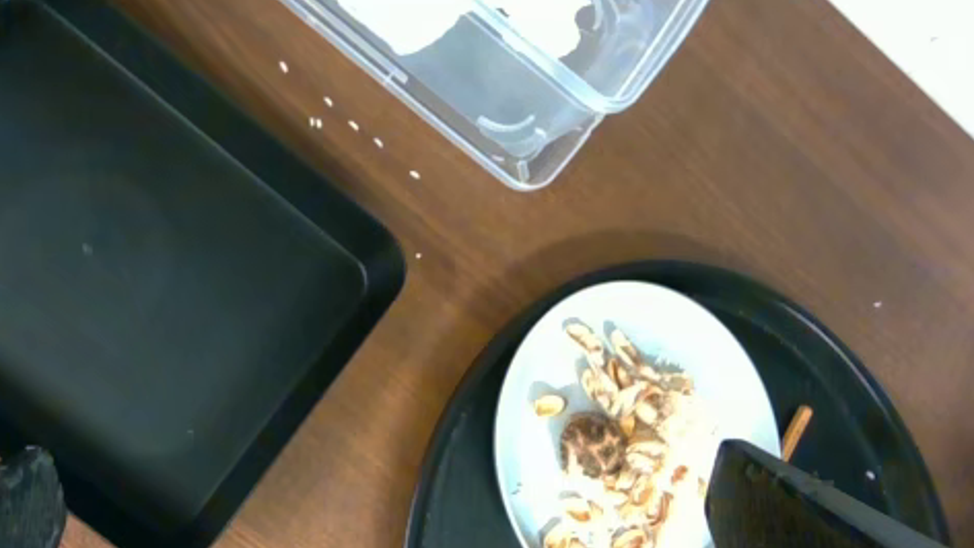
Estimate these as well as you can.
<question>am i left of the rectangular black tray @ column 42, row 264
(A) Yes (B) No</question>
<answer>(B)</answer>
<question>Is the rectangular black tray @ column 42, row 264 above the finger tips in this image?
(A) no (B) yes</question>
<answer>(B)</answer>
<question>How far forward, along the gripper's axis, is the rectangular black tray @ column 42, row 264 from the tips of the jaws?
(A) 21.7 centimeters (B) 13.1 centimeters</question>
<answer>(A)</answer>
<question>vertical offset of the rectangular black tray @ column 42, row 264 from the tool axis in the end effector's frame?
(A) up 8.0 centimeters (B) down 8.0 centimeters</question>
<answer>(B)</answer>
